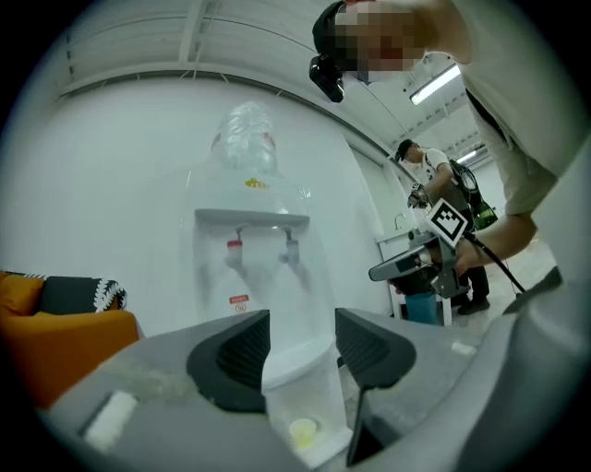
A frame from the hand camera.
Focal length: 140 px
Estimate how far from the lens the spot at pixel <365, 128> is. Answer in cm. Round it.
Somewhere near 201 centimeters.

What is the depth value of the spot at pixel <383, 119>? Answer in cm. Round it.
About 185 centimeters from the camera.

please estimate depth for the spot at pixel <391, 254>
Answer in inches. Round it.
Looks like 42 inches.

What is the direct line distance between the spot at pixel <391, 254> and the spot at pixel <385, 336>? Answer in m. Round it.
The distance is about 1.27 meters.

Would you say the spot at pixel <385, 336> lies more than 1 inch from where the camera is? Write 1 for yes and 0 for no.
1

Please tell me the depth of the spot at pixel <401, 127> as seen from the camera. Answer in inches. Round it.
Maybe 78 inches.

